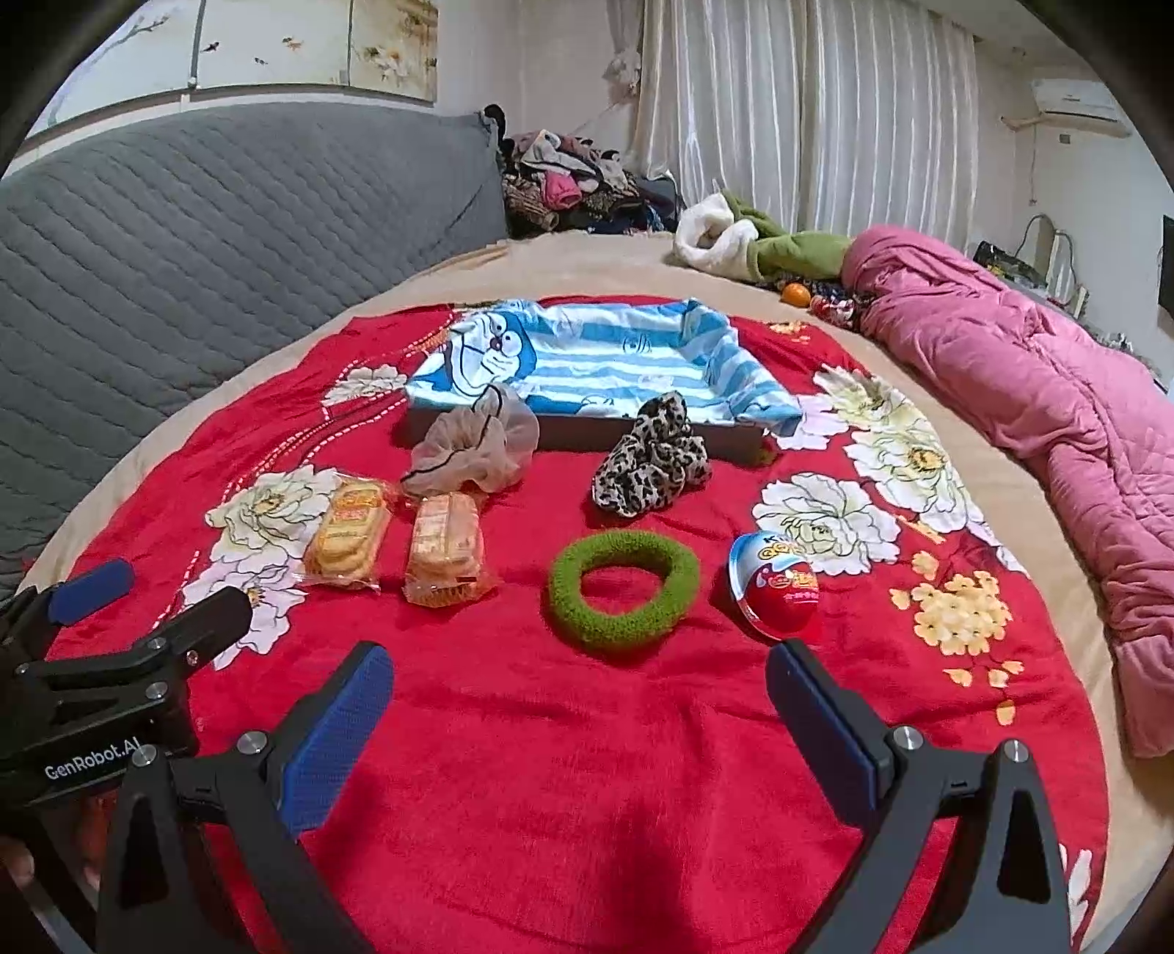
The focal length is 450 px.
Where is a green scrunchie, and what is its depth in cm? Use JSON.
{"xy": [613, 548], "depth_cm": 24.6}
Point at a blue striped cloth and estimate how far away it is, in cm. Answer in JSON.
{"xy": [572, 359], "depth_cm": 50.6}
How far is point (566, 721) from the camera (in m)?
0.179
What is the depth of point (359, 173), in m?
0.776
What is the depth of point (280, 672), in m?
0.194
